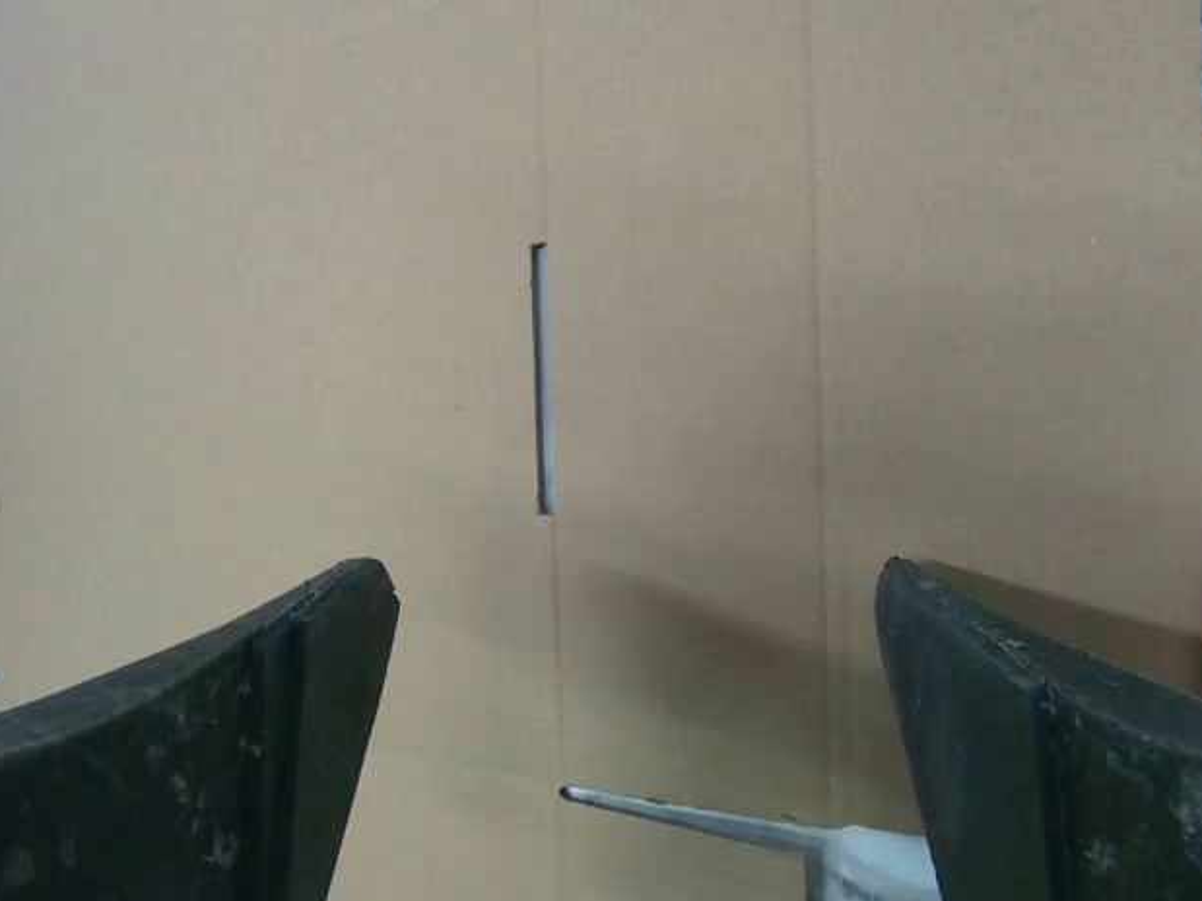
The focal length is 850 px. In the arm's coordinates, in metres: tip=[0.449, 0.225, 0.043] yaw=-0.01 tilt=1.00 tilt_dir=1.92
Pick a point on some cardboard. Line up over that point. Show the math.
Cardboard: pixel (876, 204)
Spot straight below the gripper: (699, 567)
Error right in the picture ≈ 0.038 m
Error up in the picture ≈ 0.067 m
Picture right, in the arm's axes = (cos(yaw), sin(yaw)) = (cos(-0.01), sin(-0.01)) = (1.000, -0.010)
Picture up, in the arm's axes = (-sin(yaw), cos(yaw)) = (0.010, 1.000)
Move = error right * picture right + error up * picture up = 0.038 * (1.000, -0.010) + 0.067 * (0.010, 1.000) = (0.039, 0.067) m
Target = tip + move = (0.449, 0.225) + (0.039, 0.067) = (0.488, 0.292) m
Distance to move = sqrt(0.039^2 + 0.067^2) = 0.078 m
Already lined up (within 0.02 m)? 0.078 >= 0.02, so no
